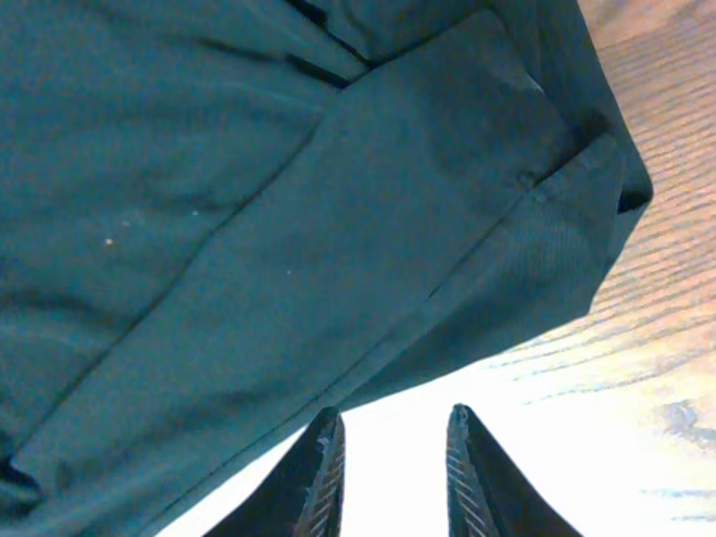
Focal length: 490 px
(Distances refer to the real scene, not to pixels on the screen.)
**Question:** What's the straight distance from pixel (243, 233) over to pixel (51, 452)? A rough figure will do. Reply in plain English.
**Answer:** The estimated distance from pixel (51, 452) to pixel (243, 233) is 18cm.

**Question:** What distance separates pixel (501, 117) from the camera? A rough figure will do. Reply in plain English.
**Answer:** From where the picture was taken, pixel (501, 117) is about 23cm away.

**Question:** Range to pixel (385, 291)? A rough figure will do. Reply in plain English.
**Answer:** The estimated depth of pixel (385, 291) from the camera is 26cm.

